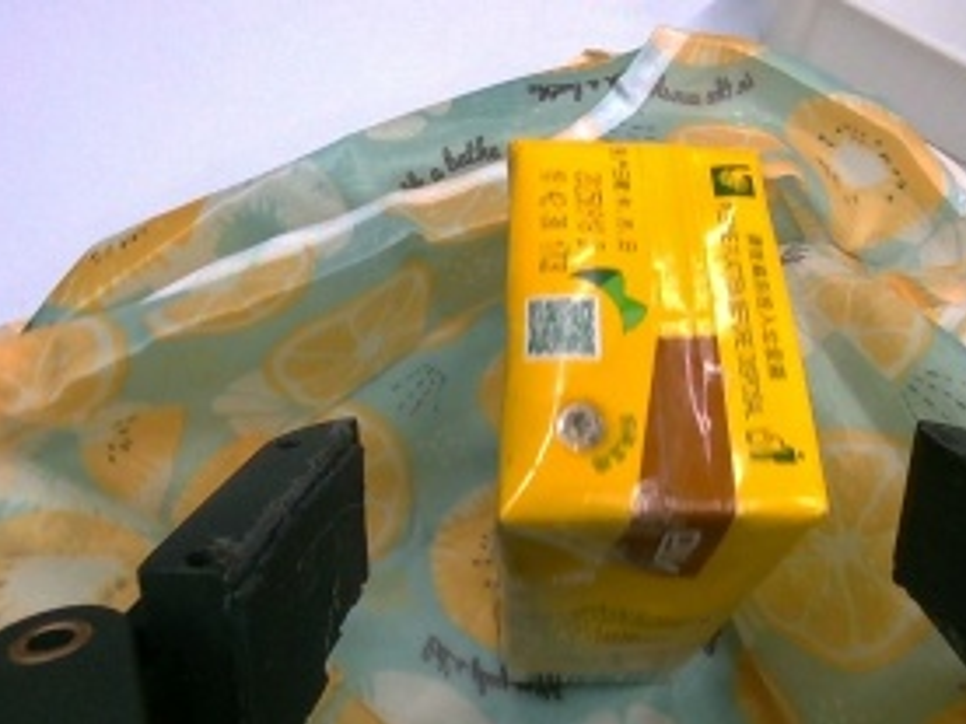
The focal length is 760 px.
narrower than 1.8 cm, the yellow carton at pixel column 663, row 480? (yes/no)
=> No.
Depth to the lemon-print cloth bag at pixel column 285, row 306, please. I need it in centimetres. Digits only.
=> 15.3
